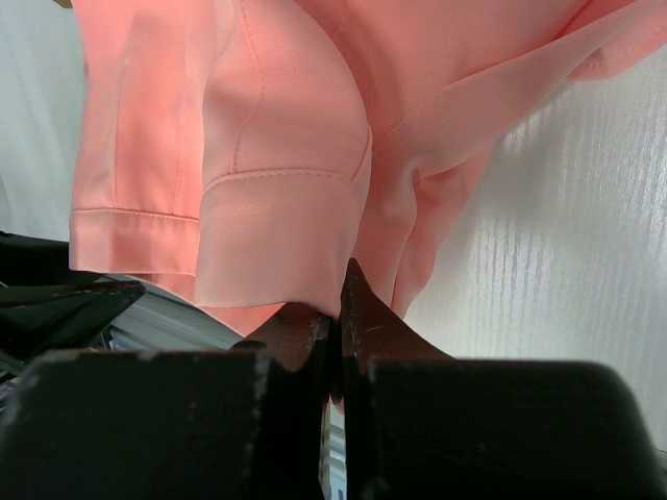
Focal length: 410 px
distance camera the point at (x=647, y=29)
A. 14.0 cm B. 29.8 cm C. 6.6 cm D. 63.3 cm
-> A.
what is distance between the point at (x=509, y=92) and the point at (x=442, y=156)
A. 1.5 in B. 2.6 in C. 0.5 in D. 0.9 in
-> A.
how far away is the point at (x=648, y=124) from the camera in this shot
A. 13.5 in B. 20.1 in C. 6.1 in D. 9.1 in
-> C.
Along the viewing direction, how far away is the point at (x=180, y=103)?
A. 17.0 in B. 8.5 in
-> B.
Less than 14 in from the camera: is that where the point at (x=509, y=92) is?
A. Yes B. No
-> A.
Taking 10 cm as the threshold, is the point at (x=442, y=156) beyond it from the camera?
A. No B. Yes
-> B.
